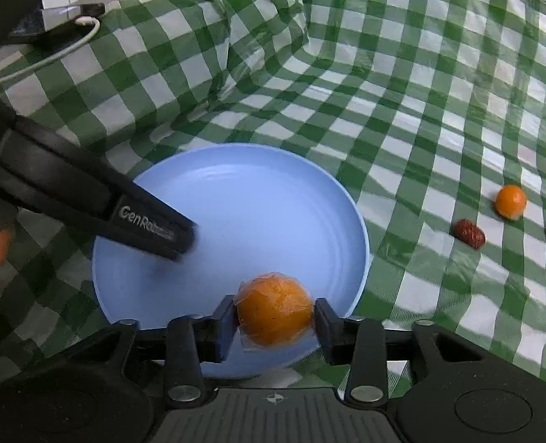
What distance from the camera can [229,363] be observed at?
16.6 centimetres

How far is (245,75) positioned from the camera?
14.88 inches

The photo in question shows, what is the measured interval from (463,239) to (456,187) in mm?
71

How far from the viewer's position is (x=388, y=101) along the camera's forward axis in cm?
37.8

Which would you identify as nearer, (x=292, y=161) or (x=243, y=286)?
(x=243, y=286)

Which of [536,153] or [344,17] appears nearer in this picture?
[536,153]

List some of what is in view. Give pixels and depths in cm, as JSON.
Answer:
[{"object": "wrapped orange fruit", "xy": [274, 308], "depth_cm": 12.3}, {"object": "round pale-blue plate", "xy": [279, 202], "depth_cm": 25.4}]

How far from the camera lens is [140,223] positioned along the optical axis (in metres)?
0.09

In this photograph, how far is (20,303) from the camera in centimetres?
15.5

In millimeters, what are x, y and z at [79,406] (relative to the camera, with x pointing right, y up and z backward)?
(-39, -36, -44)

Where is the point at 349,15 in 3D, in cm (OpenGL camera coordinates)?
(11.6, 32.0, -39.2)

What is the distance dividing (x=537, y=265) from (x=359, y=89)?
1.048 feet

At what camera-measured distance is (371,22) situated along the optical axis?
38.2cm

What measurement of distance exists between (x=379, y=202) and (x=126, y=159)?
0.24m

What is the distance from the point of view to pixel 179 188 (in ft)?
0.85

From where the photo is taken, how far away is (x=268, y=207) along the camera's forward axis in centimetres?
25.2

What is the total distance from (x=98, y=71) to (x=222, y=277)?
214mm

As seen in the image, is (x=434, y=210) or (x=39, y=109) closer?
(x=39, y=109)
